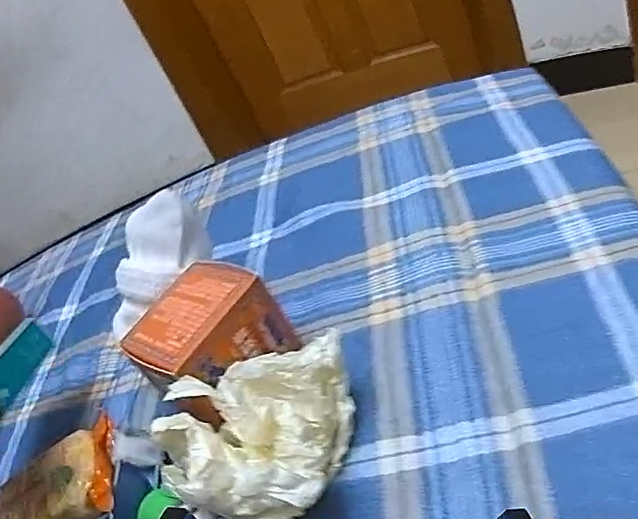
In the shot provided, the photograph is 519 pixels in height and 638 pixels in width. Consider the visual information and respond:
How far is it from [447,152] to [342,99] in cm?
155.0

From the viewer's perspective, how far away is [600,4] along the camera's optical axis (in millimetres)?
1302

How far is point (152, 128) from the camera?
1588 millimetres

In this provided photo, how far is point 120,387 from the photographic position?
0.249 metres

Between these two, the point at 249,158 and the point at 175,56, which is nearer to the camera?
the point at 249,158

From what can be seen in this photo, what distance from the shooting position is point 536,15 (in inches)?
53.11

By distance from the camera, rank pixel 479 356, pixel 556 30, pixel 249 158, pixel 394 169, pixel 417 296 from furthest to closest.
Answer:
pixel 556 30, pixel 249 158, pixel 394 169, pixel 417 296, pixel 479 356

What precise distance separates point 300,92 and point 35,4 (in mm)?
906

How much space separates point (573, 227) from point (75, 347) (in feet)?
0.902

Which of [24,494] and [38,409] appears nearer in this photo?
[24,494]

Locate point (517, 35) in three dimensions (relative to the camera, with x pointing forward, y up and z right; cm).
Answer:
(139.1, 67.1, 54.7)

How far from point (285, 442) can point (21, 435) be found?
20.2 cm

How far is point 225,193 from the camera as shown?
0.364m

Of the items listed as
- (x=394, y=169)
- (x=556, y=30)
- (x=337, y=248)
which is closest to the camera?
(x=337, y=248)

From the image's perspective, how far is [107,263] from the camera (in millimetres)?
367

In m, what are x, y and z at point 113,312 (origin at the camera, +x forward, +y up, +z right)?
(0.307, -0.028, -0.123)

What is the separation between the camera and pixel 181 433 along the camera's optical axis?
0.483ft

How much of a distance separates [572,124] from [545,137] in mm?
21

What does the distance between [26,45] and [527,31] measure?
4.749 feet

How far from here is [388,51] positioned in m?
1.657

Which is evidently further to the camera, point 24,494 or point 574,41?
point 574,41

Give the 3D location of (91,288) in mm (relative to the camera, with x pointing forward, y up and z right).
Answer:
(348, -14, -156)

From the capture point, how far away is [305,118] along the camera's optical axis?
1807mm
